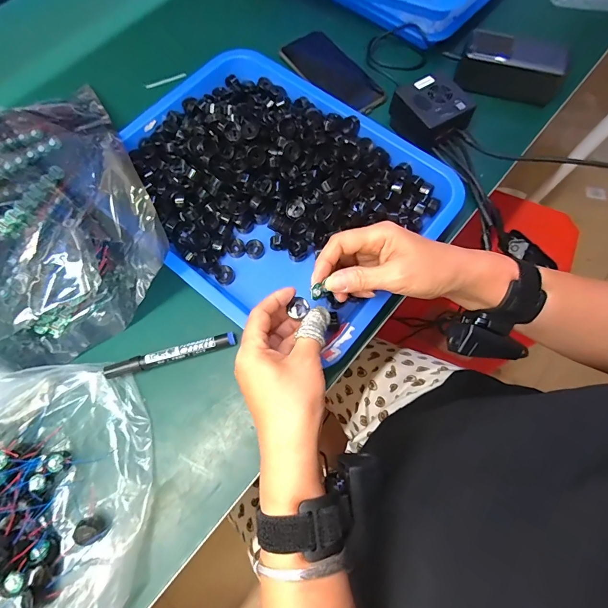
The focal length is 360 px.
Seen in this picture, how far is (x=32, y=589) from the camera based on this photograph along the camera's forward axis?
1.000 ft

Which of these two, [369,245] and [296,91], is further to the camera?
[296,91]

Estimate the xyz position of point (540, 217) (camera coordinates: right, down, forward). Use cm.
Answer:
(45.9, -16.7, 69.4)

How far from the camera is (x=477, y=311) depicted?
34.2cm

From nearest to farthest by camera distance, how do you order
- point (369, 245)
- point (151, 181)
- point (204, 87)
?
point (369, 245) → point (151, 181) → point (204, 87)

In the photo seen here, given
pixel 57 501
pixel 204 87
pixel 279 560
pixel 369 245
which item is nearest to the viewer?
pixel 279 560

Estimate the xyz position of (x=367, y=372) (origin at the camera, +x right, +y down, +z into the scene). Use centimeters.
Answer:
(10.0, 10.9, 56.6)

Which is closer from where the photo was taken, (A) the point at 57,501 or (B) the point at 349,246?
(B) the point at 349,246

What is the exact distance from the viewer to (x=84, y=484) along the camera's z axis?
336 millimetres

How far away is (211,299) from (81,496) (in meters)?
0.216

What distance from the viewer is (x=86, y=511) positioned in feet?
1.090

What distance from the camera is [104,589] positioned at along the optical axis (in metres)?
0.316

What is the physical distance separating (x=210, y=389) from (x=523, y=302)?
0.309 m

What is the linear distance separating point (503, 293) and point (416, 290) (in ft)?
0.270

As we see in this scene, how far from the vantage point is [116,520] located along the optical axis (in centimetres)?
33.2

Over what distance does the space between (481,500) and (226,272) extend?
316 mm

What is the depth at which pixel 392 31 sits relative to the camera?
1.707ft

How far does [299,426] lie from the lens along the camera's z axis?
249mm

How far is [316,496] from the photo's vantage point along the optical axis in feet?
0.776

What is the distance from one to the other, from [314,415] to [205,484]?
163 mm

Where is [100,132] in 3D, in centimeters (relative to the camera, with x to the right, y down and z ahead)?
(-24.6, -20.9, 43.3)

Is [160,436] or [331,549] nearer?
[331,549]

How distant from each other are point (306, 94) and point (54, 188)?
330mm
